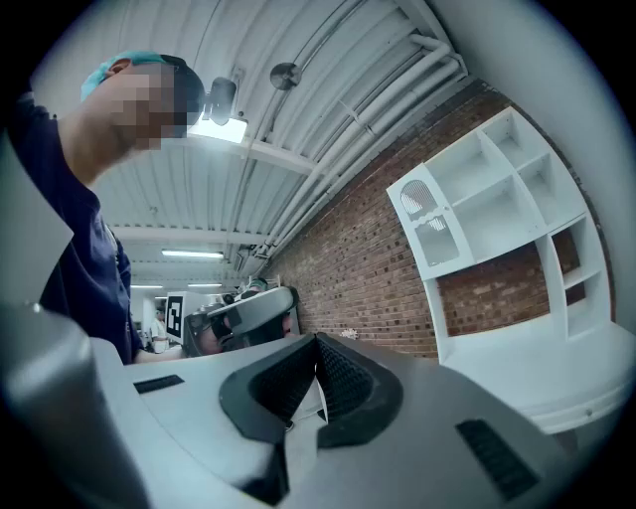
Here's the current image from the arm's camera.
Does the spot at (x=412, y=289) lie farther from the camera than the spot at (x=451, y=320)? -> yes
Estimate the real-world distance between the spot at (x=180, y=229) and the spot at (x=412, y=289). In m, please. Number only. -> 3.63
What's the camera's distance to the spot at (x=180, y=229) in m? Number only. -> 2.22
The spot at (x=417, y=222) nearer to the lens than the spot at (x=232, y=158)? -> yes
